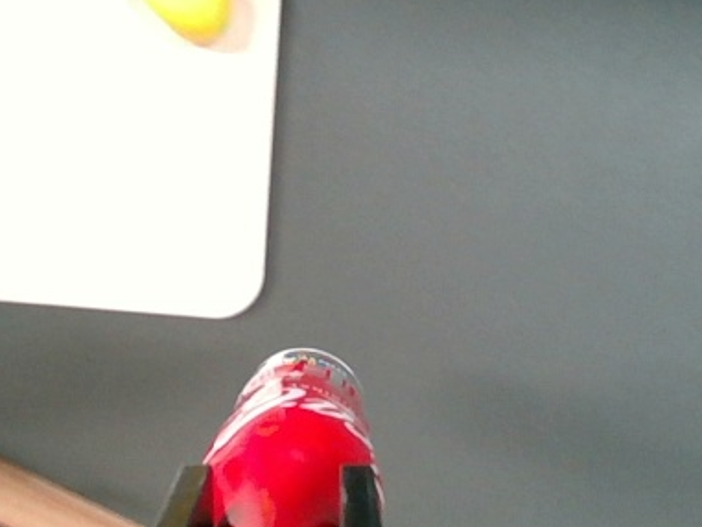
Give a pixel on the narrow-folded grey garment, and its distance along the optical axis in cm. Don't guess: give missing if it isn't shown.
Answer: missing
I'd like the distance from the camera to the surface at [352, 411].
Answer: 20.3 centimeters
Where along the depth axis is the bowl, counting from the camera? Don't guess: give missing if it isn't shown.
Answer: missing
